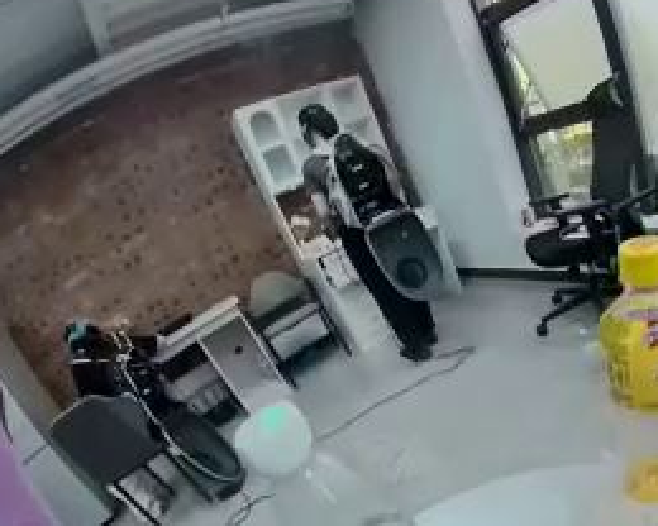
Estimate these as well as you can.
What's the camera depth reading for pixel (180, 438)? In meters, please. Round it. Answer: About 1.9 metres
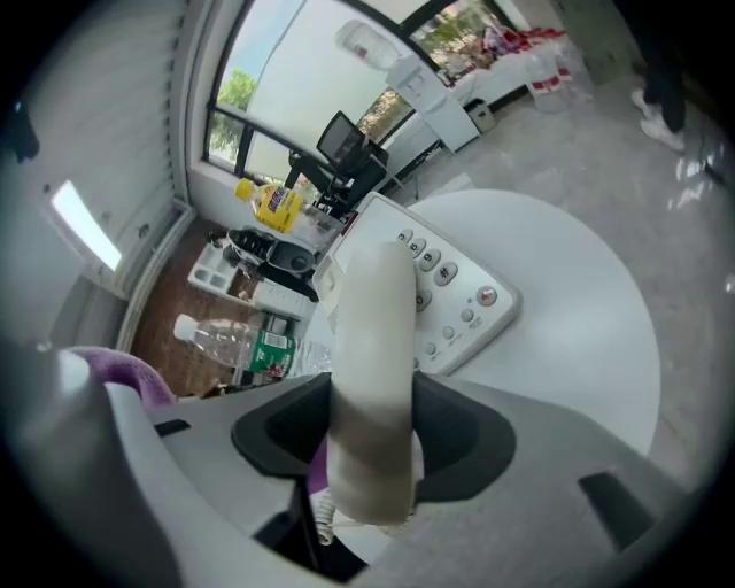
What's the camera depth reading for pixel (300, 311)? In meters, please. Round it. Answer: About 2.7 metres
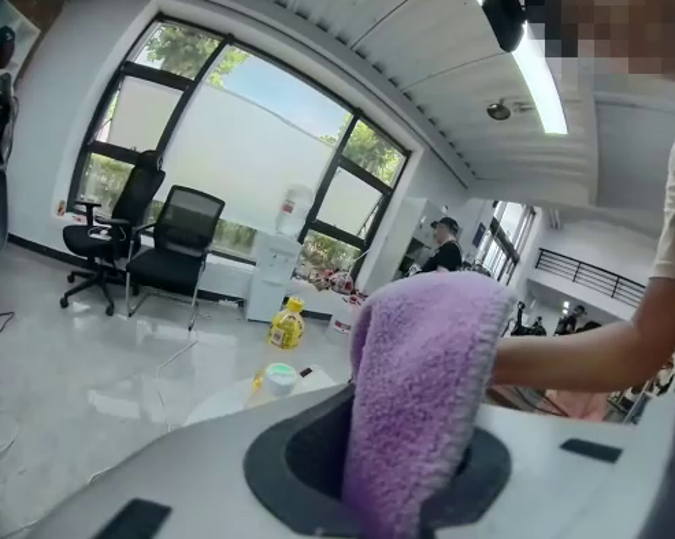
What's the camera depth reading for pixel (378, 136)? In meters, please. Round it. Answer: About 2.5 metres
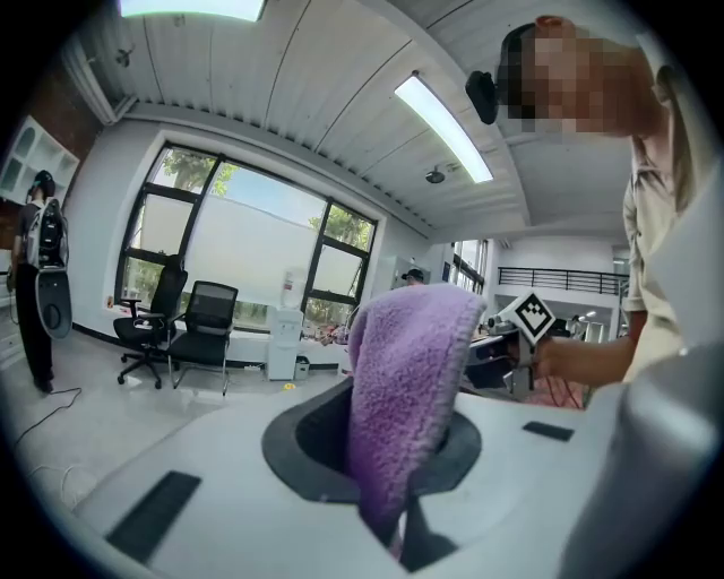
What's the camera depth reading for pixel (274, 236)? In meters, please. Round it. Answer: About 2.2 metres
